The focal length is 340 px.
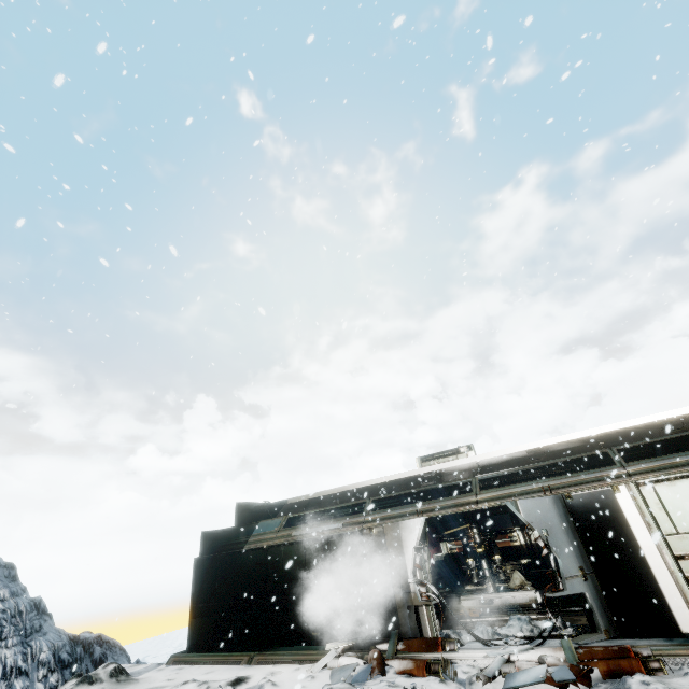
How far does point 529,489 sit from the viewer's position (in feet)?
30.0

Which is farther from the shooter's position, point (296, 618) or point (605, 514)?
point (296, 618)

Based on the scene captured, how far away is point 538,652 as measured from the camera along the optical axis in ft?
22.5

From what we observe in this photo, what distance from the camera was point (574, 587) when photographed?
735cm

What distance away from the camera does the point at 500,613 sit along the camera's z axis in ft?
40.3

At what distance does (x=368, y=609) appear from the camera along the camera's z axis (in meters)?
9.52

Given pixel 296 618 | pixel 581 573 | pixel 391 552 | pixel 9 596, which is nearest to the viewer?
pixel 581 573

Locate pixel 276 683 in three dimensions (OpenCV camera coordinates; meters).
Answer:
(-1.63, 8.07, 8.21)

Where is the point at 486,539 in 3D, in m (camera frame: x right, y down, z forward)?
(6.08, 8.39, 14.79)

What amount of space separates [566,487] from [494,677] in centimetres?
441

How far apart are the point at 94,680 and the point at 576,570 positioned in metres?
12.8

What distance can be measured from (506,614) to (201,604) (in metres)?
10.7

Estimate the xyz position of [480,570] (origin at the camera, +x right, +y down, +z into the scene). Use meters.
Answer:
(5.64, 9.34, 14.27)

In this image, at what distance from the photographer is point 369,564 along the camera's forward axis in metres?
10.1

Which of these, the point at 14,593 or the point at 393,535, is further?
the point at 14,593

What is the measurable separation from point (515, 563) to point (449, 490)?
4422mm

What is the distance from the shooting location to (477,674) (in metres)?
6.57

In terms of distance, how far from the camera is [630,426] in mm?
10430

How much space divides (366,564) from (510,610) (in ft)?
21.1

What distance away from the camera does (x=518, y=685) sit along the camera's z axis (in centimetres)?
604

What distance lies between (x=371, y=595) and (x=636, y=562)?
6.49m

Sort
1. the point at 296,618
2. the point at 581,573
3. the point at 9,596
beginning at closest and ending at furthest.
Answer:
the point at 581,573 < the point at 296,618 < the point at 9,596
